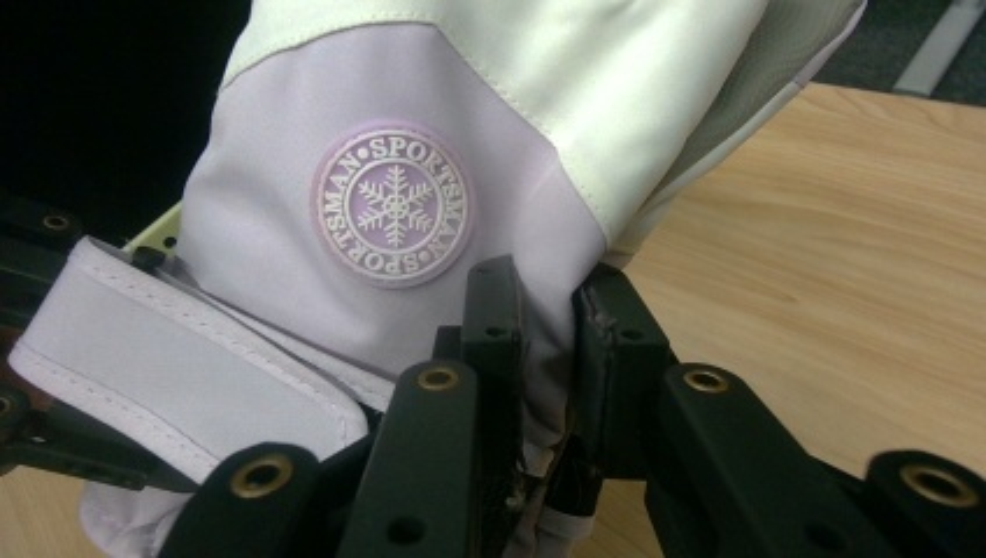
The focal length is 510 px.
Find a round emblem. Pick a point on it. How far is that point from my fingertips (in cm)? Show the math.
Where the fingertips would meet: pixel (531, 317), depth ≈ 11.2 cm
Round emblem: pixel (391, 191), depth ≈ 9.3 cm
Ahead = object depth − fingertip depth = 9.3 − 11.2 = -1.9 cm
Right of the fingertips ≈ -2.7 cm
Down from the fingertips ≈ -2.4 cm
Straight-line distance = √(ahead² + right² + down²) = √((-1.9)² + (-2.7)² + (-2.4)²) = 4.1 cm
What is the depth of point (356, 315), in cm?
9.7
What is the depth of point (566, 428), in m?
0.096
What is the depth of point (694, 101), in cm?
8.6
